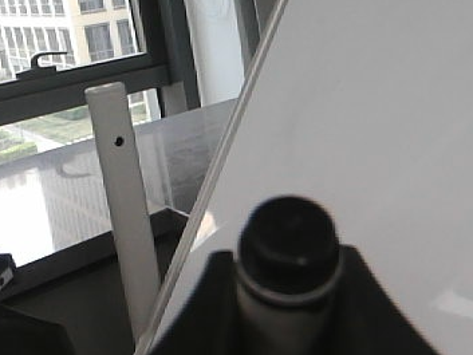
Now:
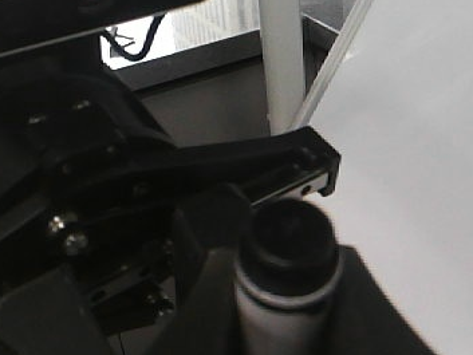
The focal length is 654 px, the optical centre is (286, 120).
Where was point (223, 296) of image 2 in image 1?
on the gripper
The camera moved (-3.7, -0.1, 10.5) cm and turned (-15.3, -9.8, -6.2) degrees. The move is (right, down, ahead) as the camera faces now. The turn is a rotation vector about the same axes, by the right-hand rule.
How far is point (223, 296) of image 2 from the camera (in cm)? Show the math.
Same point in image 1: it moves with the camera, so can't triangulate
Depth: about 9.4 cm
